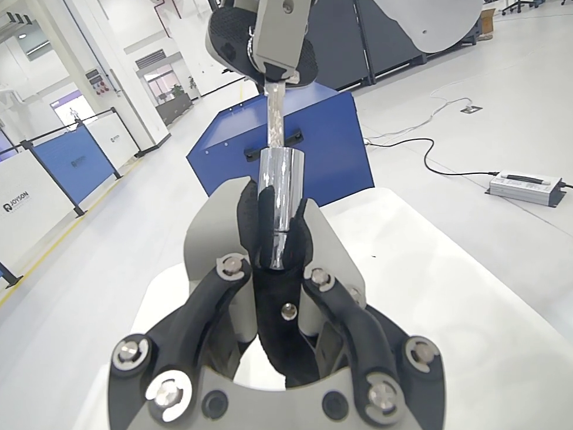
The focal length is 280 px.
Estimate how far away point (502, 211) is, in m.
1.242
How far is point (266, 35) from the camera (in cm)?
12.2
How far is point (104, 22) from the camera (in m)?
4.739
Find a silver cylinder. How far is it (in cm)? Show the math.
Position in the image: (280, 166)
Edges: (276, 269), (282, 146)
Span in the image = sqrt((282 - 276)^2 + (269 - 146)^2) = 123 px
Real span ≈ 5.2 cm
Depth = focal length * real span / span in the image = 280 * 5.2 / 123 = 11.8 cm
